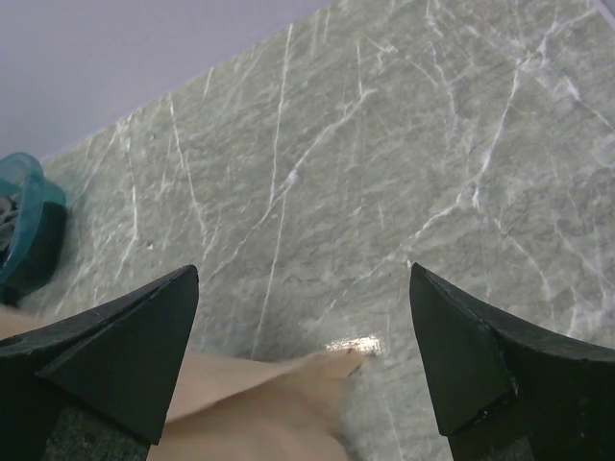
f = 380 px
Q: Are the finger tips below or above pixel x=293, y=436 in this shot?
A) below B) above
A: B
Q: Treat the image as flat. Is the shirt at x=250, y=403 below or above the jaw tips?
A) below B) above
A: A
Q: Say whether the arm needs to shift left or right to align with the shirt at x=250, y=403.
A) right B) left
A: B
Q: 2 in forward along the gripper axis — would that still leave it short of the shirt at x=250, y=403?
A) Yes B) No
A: B
